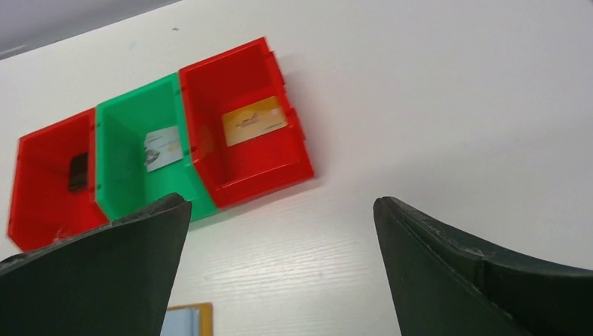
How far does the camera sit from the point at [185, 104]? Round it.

The point at [185, 104] sits about 15 in away.

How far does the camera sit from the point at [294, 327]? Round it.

The point at [294, 327] sits about 13 in away.

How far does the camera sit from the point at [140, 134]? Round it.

The point at [140, 134] sits about 18 in away.

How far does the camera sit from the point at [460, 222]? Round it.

The point at [460, 222] sits about 13 in away.

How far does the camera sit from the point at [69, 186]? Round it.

The point at [69, 186] sits about 18 in away.

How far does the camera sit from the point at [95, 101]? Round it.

The point at [95, 101] sits about 21 in away.

